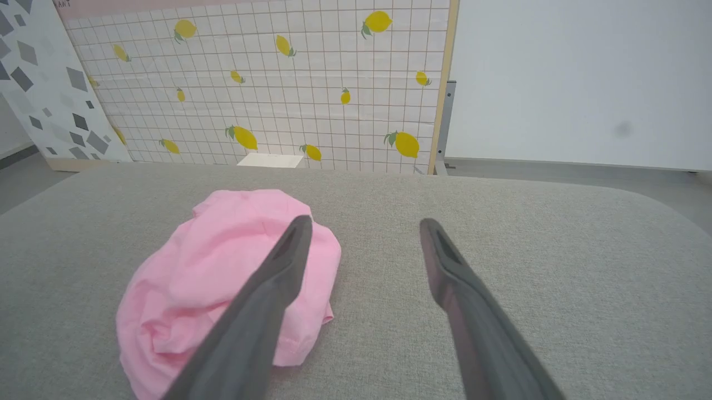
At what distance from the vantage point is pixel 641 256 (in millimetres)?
277

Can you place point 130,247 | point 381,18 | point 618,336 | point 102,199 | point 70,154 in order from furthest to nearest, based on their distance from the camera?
1. point 70,154
2. point 381,18
3. point 102,199
4. point 130,247
5. point 618,336

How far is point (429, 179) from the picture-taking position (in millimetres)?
405

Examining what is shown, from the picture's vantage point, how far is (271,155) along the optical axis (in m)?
0.915

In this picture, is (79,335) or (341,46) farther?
(341,46)

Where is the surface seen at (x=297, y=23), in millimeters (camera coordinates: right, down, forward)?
(-144, -449, 686)

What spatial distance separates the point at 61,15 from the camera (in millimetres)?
756

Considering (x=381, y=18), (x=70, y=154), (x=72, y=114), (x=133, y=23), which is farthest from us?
(x=70, y=154)

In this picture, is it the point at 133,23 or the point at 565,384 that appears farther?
the point at 133,23

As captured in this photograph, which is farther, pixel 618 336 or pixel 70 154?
pixel 70 154

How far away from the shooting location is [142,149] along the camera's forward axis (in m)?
1.009

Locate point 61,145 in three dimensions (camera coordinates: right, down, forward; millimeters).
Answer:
(-1190, -221, 1059)

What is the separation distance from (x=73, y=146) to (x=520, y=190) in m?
1.535

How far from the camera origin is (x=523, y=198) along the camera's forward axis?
1.190 feet

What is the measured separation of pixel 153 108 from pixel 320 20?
2.120 feet

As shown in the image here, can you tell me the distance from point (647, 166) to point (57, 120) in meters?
2.130

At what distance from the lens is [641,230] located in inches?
12.19

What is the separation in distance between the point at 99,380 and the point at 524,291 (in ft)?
1.166

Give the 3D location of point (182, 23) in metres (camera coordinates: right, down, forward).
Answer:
(-0.471, -0.484, 0.728)

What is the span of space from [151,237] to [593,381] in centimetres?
42.8

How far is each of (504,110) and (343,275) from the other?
0.847 m

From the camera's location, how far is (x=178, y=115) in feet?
2.948

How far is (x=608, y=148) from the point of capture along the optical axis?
0.866 metres
